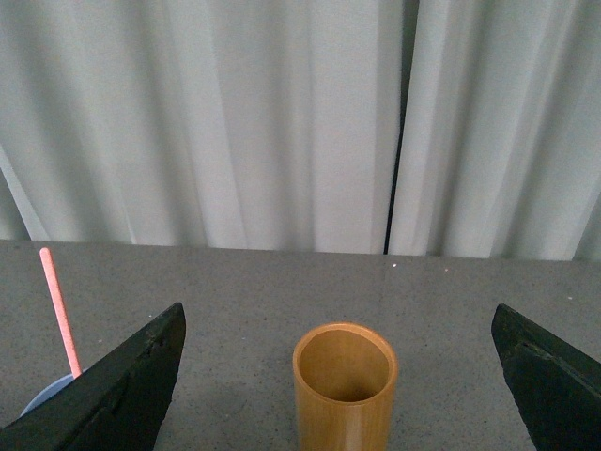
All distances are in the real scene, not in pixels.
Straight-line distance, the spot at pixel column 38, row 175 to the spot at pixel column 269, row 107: 16in.
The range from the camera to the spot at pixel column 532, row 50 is 18in.
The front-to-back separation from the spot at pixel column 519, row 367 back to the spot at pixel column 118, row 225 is 24in.
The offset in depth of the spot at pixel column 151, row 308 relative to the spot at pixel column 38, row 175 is -4in.
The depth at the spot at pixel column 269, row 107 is 21in.
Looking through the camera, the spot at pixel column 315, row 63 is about 19in away.
